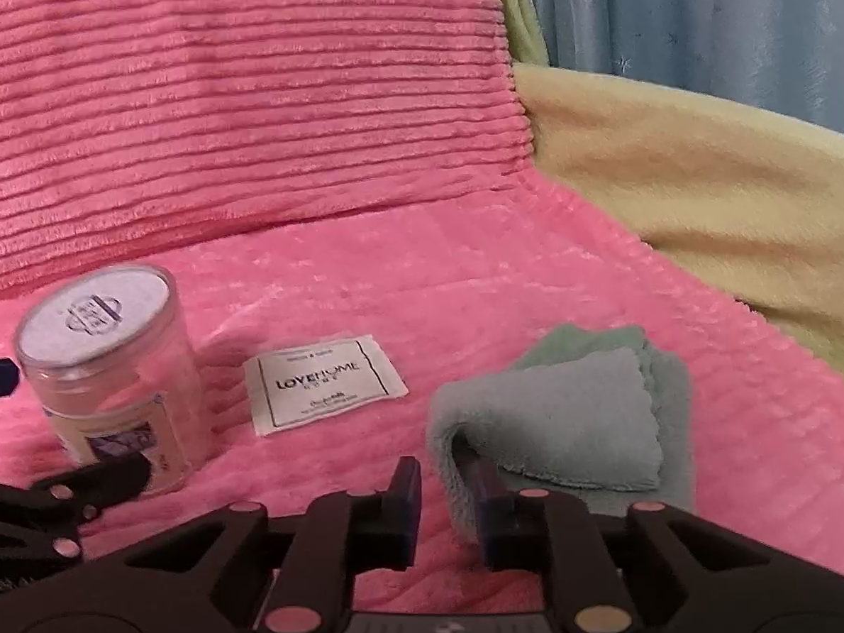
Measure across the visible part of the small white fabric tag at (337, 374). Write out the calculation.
True span ~ 8.5 cm
Edge pixels: (249, 398), (390, 360)
Apparent span = sqrt((390 - 249)**2 + (398 - 360)**2) = 146 px
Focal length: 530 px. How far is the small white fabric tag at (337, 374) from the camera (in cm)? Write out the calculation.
Depth = focal length * true span / apparent span = 530 * 8.5 / 146 = 30.9 cm
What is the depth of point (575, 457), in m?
0.20
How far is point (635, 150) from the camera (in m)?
0.46
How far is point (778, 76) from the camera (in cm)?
42.4
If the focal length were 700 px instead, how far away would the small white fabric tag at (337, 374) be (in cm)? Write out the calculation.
Depth = focal length * true span / apparent span = 700 * 8.5 / 146 = 40.8 cm
